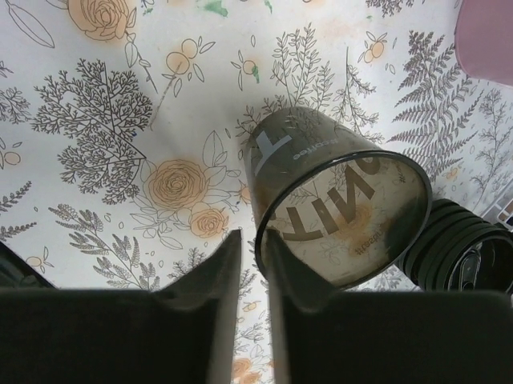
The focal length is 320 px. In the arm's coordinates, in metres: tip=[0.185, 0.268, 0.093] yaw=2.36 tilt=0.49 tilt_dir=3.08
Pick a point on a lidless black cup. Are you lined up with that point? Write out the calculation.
Lidless black cup: at (346, 202)
Going straight down, the gripper lands at: (210, 165)
Error right in the image: about 0.066 m
Error up in the image: about -0.008 m
Image right, in the arm's axes = (cos(yaw), sin(yaw)) = (cos(2.36), sin(2.36)) = (-0.710, 0.704)
Image up, in the arm's axes = (-sin(yaw), cos(yaw)) = (-0.704, -0.710)
Move = error right * image right + error up * image up = 0.066 * (-0.710, 0.704) + (-0.008) * (-0.704, -0.710) = (-0.041, 0.052) m
Target = tip + move = (0.185, 0.268) + (-0.041, 0.052) = (0.144, 0.320) m
Distance to move = sqrt((-0.041)^2 + 0.052^2) = 0.066 m
Lined up (within 0.02 m)? 0.066 >= 0.02, so no
